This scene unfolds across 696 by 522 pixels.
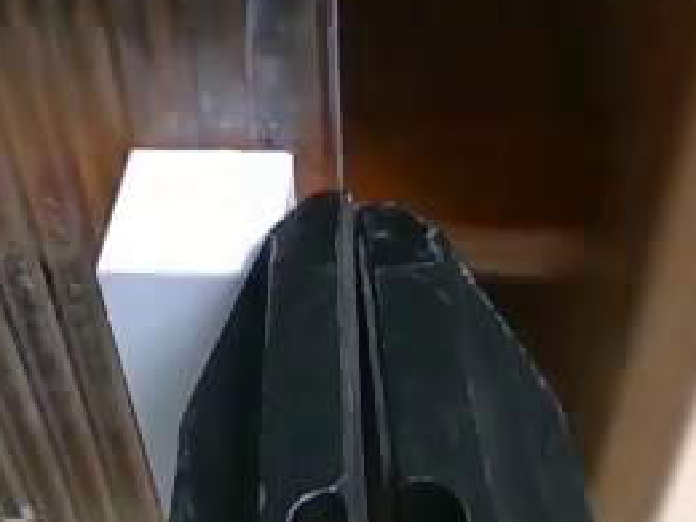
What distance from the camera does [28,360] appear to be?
0.426ft

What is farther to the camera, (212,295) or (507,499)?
(212,295)

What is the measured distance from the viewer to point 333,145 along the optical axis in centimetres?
10.8

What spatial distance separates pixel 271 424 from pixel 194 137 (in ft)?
0.13

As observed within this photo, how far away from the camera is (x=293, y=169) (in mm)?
107

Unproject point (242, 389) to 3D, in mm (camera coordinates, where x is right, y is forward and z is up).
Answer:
(-8, 84, -10)

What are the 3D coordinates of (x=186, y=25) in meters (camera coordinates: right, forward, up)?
(-0.015, 0.098, 0.022)

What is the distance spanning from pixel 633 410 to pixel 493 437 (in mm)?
63

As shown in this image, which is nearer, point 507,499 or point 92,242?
point 507,499

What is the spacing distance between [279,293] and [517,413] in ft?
0.07

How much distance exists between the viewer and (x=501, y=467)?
0.07 meters

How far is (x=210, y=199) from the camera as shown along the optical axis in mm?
103

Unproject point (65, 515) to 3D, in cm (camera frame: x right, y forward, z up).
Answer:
(-4.1, 15.2, -3.6)

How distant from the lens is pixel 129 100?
0.339 feet

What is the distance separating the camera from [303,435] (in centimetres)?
7.4

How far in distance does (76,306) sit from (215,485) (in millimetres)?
53

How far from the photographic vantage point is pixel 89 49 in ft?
0.33

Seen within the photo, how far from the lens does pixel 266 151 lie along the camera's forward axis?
0.11m

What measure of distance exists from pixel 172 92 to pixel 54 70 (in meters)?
0.01
